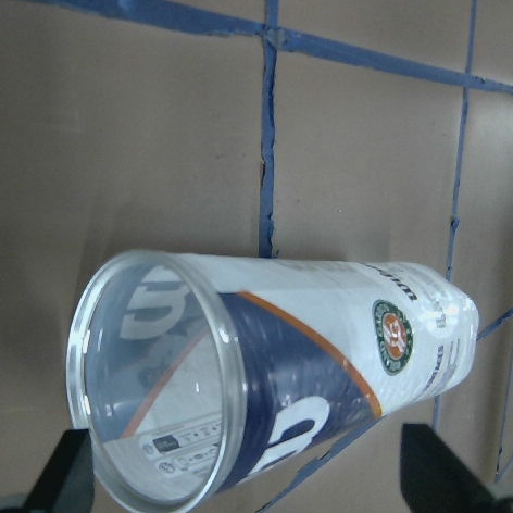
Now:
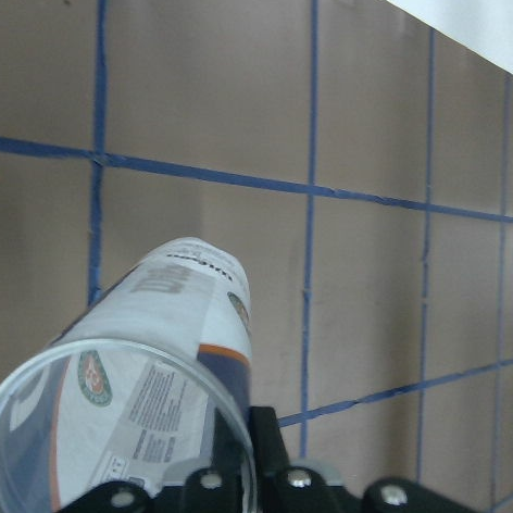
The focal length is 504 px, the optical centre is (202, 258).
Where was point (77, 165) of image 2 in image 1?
[245, 48]
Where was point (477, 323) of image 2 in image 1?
out of view
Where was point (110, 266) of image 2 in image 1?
[282, 214]
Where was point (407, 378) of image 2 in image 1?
[510, 302]
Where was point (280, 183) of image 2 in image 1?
[443, 72]
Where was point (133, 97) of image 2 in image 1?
out of view
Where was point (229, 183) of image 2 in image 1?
[401, 73]
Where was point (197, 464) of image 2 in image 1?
moved
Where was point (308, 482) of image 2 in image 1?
on the gripper
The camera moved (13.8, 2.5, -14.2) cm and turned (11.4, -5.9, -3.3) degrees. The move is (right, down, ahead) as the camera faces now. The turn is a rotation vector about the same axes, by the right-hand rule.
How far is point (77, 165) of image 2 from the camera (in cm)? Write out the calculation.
Match in image 1: (245, 48)
Lens distortion: small
With the camera's turn undone = (245, 48) rotated by (-11.4, 5.9, 3.3) degrees = (303, 160)
Shift in x = 303 - 77 = 226 px
Pixels from centre = 303 - 202 = 101 px
Depth = (focal length · move right - pixels from centre · move ahead) / shift = (504 · 13.8 - 101 · (-14.2)) / 226 = (6955.2 - (-1434.2)) / 226 = 8389.4 / 226 = 37.1 cm
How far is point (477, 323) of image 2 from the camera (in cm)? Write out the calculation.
Match in image 1: out of view, so can't triangulate
Depth ≈ 78.1 cm
